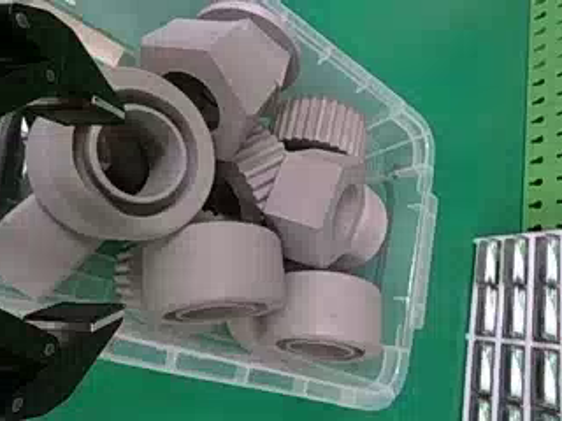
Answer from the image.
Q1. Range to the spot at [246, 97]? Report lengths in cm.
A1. 25.1 cm

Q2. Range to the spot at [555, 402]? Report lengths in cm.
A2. 45.7 cm

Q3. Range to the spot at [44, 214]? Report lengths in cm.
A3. 23.0 cm

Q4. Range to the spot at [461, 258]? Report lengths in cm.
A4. 61.3 cm

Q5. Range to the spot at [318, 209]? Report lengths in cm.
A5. 27.4 cm

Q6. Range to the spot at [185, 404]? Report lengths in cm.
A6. 35.0 cm

